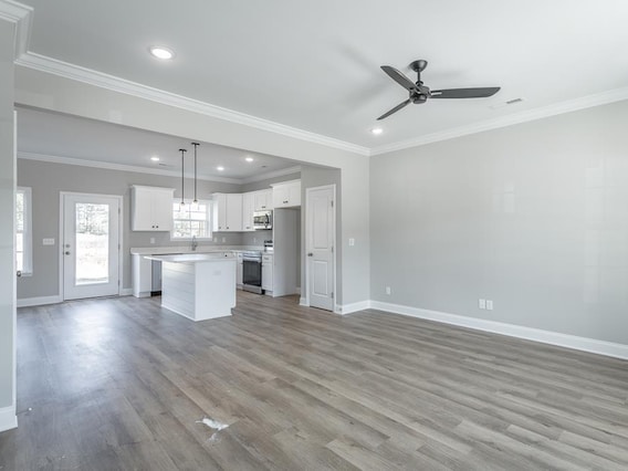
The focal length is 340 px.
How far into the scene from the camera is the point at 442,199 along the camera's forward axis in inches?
197

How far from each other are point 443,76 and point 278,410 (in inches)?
133

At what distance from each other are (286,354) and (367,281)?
8.65ft

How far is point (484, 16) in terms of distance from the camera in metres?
2.35

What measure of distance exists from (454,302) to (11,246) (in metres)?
4.92

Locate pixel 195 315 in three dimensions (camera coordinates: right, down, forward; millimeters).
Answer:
(-1815, 1231, 5226)

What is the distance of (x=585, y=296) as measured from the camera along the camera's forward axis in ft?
12.2

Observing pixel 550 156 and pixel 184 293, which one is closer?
pixel 550 156

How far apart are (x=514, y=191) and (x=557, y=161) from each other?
57 centimetres

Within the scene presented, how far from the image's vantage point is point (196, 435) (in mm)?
2279

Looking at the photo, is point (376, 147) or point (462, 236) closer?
point (462, 236)

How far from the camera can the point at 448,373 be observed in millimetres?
3188

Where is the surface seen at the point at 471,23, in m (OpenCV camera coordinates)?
(1.17, -1.57, 2.45)

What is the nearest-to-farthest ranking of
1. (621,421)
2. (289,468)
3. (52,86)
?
1. (289,468)
2. (621,421)
3. (52,86)

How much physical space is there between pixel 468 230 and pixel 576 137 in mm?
1649

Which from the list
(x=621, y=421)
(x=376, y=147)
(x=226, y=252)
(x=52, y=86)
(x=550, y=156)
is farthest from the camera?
(x=226, y=252)

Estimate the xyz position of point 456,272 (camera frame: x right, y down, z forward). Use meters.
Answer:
(2.09, 0.54, 4.84)

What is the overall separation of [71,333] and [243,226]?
4.74 m

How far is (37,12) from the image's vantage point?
7.93ft

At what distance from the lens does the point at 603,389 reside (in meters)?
2.79

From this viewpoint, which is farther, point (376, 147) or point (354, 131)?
point (376, 147)

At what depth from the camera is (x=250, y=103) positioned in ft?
12.9

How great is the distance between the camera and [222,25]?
2.53 m
